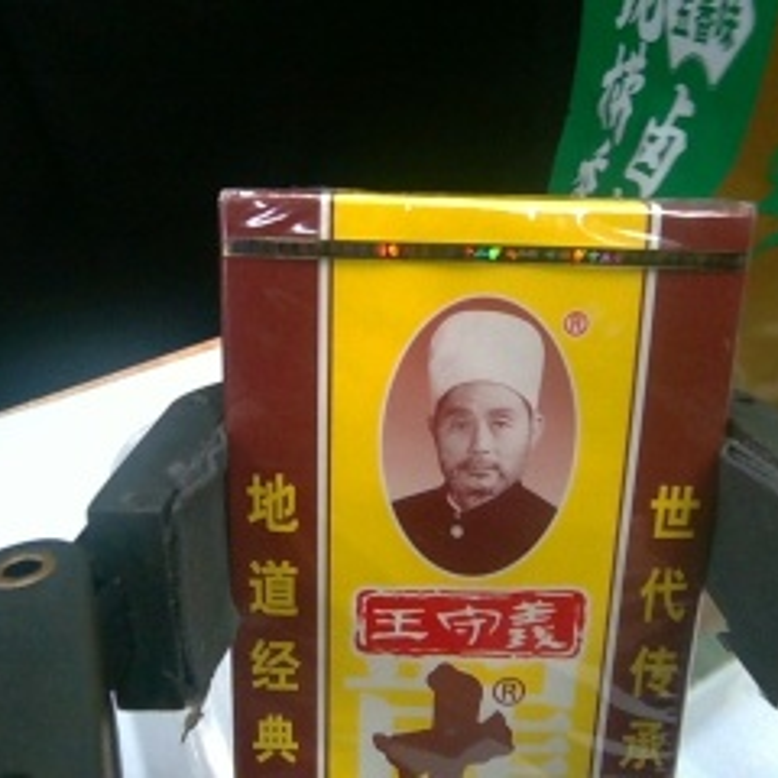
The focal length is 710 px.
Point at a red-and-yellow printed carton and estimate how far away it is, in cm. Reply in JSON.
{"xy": [478, 341], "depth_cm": 8.1}
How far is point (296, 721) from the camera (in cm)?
9.1
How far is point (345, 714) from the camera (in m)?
0.09
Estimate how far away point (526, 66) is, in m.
1.29
